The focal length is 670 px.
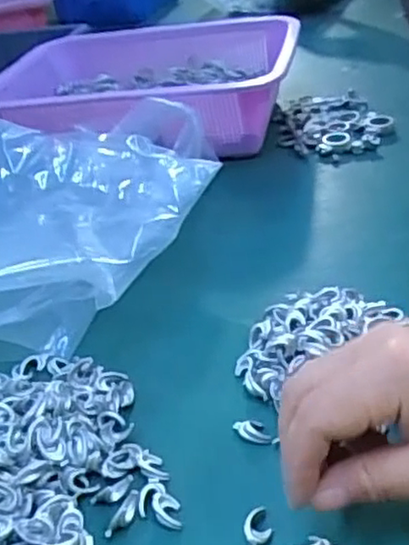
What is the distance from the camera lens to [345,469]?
10.57 inches

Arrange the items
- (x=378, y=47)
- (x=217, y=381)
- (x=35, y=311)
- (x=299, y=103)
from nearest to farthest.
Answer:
(x=217, y=381) → (x=35, y=311) → (x=299, y=103) → (x=378, y=47)

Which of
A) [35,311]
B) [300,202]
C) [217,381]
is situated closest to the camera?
[217,381]

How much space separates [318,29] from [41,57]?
0.410 m

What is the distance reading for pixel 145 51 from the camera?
774 mm

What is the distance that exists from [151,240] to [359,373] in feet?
0.744

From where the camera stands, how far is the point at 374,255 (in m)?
0.468

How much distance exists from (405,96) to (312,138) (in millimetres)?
124

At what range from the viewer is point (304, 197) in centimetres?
56.1

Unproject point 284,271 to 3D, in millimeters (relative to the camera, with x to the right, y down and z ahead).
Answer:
(56, -1, 471)

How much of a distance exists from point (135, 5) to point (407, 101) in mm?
648

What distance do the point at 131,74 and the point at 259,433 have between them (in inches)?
21.51

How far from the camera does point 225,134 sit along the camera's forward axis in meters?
0.616

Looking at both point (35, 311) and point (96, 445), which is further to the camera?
point (35, 311)

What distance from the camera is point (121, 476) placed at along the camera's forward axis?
1.106 ft

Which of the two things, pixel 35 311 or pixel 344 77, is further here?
pixel 344 77

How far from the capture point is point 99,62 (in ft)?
2.555

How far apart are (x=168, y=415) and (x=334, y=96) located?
0.468 metres

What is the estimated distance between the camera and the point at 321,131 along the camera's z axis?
0.655m

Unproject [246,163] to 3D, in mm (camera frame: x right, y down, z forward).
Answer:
(40, -102, 627)

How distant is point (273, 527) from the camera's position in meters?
0.300

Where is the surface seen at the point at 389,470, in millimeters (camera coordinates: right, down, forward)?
(72, 77, 258)

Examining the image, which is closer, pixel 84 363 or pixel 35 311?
pixel 84 363
